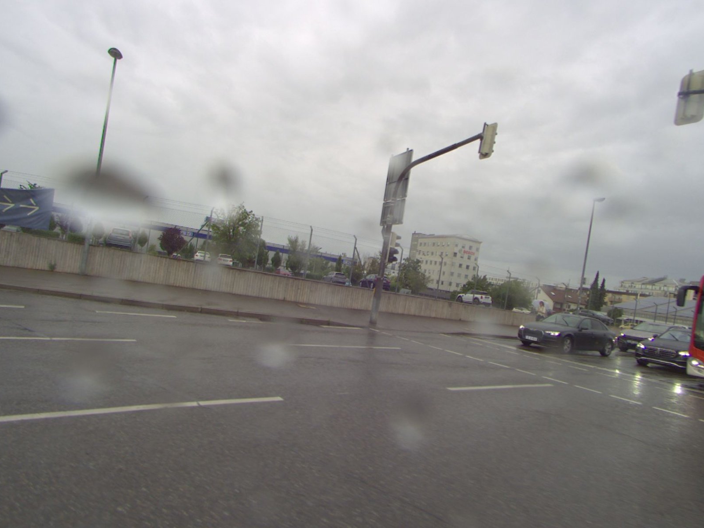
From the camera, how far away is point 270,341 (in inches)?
352

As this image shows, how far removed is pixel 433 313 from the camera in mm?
20695

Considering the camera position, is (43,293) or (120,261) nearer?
(43,293)

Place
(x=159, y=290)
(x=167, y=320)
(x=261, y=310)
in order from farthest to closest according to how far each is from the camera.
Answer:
(x=159, y=290) > (x=261, y=310) > (x=167, y=320)

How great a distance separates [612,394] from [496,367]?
228cm

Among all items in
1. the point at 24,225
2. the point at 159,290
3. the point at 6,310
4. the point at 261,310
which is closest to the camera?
the point at 6,310

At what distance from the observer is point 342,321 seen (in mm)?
14528

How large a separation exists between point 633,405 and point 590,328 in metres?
10.0

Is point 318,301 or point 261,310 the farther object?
point 318,301

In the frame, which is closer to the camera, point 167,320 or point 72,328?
point 72,328

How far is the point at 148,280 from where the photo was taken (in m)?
16.3

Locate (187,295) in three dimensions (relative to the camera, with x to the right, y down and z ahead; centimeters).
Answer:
(-549, 101, 1455)

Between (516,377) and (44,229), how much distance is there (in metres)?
16.8

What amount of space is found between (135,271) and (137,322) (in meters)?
8.05

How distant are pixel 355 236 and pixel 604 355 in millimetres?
10928

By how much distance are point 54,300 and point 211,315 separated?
3712mm

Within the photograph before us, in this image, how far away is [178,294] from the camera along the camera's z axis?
47.2ft

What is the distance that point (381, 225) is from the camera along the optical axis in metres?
17.2

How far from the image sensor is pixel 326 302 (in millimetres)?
17747

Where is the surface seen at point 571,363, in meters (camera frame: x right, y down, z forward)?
(6.51, 2.83, 12.72)

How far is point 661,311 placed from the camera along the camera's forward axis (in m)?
30.8

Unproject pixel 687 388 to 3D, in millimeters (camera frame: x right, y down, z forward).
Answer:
(8474, 3029, 10807)

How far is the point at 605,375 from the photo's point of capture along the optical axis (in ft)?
36.0
